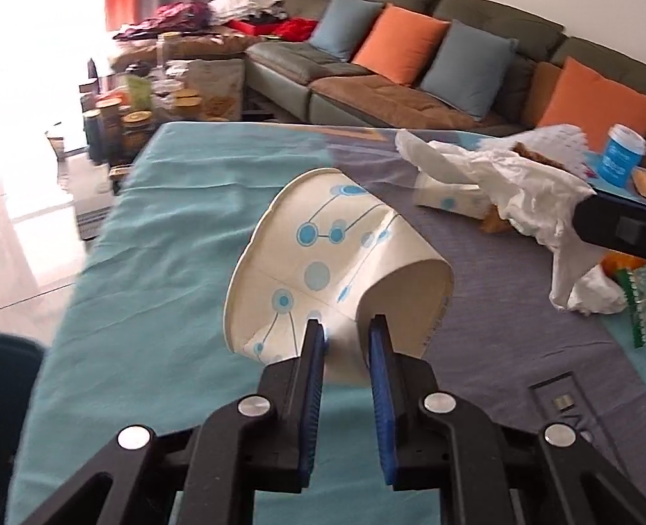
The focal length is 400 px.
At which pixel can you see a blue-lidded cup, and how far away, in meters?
(622,153), 0.439 meters

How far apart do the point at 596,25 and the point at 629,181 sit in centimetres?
144.7

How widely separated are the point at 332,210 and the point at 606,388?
208 mm

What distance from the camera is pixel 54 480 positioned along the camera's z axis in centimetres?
12.4

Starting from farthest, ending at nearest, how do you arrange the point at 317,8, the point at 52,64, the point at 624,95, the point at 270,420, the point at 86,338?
the point at 52,64 → the point at 317,8 → the point at 624,95 → the point at 86,338 → the point at 270,420

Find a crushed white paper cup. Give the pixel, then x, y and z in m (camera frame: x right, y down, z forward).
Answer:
(327, 263), at (0.002, 0.000, 0.132)

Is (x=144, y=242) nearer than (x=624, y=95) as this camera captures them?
Yes

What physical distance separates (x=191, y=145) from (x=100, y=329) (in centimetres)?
22.3

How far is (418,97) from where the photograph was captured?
5.265 ft

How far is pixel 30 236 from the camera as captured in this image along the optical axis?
1297mm

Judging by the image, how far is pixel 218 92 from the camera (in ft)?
3.428

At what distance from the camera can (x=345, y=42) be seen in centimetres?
202.5

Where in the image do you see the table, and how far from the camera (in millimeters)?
(186,224), 266 millimeters

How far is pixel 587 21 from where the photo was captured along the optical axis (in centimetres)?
127.0

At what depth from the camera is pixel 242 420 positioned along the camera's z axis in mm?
72

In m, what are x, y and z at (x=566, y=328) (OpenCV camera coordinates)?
(0.165, 0.049, 0.231)

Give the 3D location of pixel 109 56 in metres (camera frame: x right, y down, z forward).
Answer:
(-1.333, -1.218, 1.921)

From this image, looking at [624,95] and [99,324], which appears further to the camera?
[624,95]

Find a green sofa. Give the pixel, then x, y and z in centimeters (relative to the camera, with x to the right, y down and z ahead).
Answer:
(344, 105), at (9.0, -68.9, 164.0)

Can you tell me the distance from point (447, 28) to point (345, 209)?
6.274ft

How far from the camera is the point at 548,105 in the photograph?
1295 millimetres
